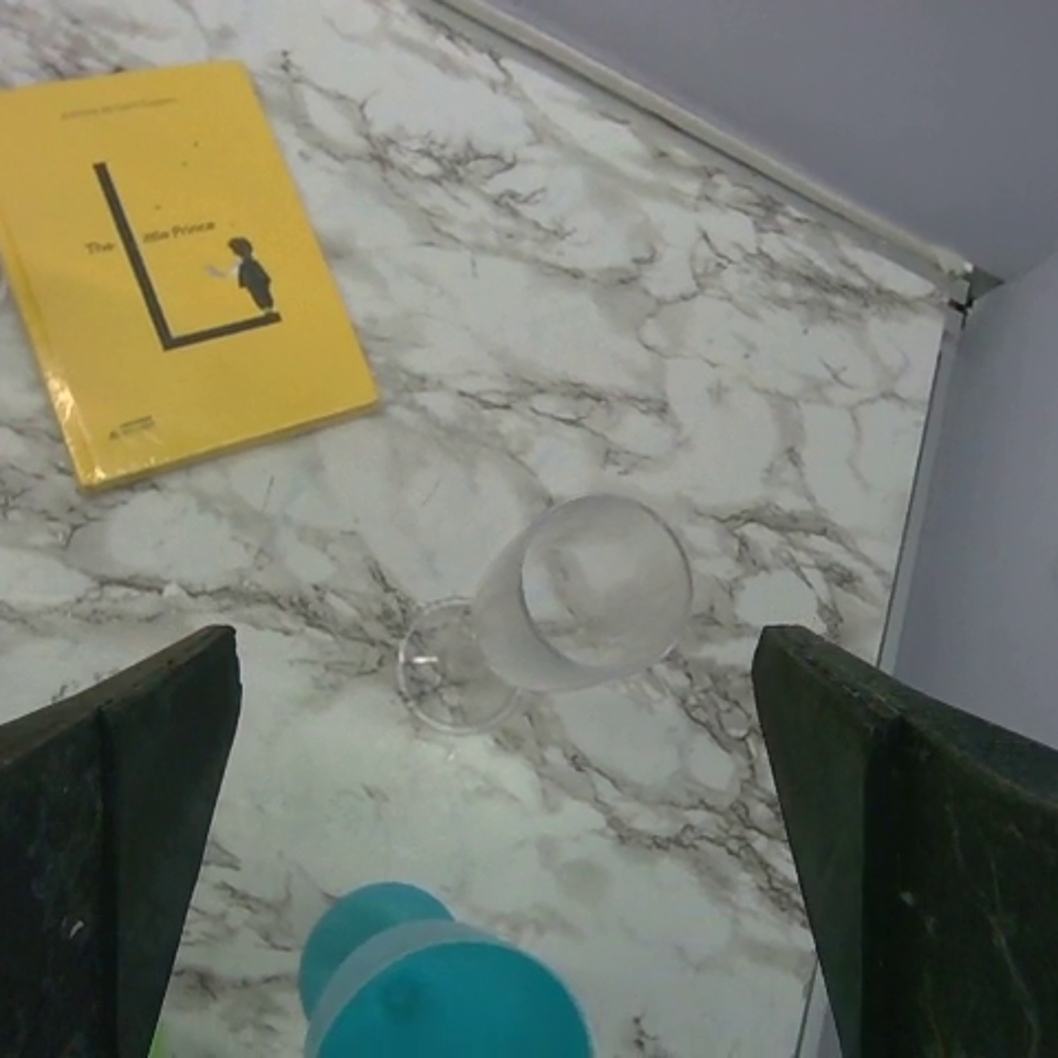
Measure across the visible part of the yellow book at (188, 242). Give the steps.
Physical span ≈ 14.9 cm
Opposite edges: (18, 302), (301, 203)
Span in pixels = √((301 − 18)² + (302 − 203)²) = 300 px
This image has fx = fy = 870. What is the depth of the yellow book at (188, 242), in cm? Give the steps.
Distance from the camera = focal length × physical span / span in pixels = 870 × 14.9 / 300 = 43.2 cm
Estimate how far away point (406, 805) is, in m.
0.417
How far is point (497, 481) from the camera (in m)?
0.474
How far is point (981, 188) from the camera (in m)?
0.577
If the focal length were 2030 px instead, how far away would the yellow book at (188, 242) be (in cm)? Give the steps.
Distance from the camera = focal length × physical span / span in pixels = 2030 × 14.9 / 300 = 100.8 cm
